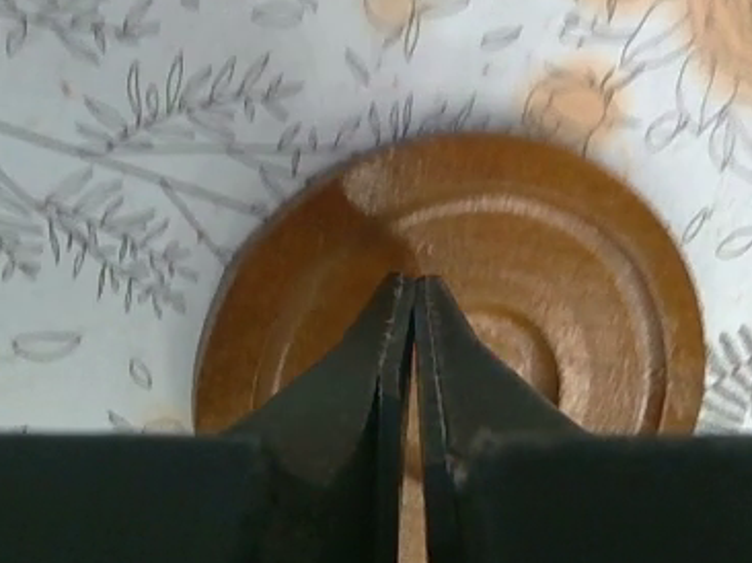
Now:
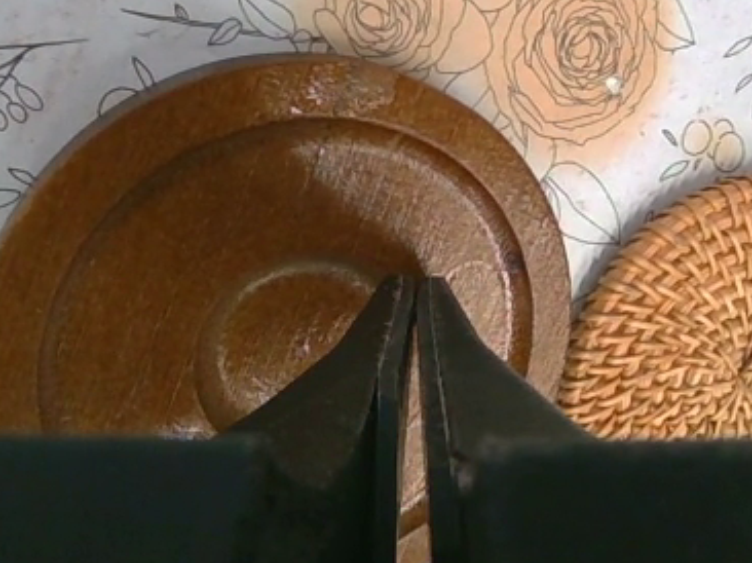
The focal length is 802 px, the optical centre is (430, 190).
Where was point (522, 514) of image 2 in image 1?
on the gripper
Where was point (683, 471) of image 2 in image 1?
on the gripper
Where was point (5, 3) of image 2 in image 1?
out of view
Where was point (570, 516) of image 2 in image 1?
on the gripper
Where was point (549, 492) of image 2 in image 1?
on the gripper
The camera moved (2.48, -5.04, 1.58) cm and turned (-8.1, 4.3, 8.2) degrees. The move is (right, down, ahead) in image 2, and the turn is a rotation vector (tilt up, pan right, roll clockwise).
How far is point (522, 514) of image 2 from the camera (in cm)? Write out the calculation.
In image 1: it moves with the camera, so can't triangulate
Estimated depth ≈ 3.2 cm
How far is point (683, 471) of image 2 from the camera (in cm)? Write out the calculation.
In image 1: it moves with the camera, so can't triangulate
Estimated depth ≈ 3.3 cm
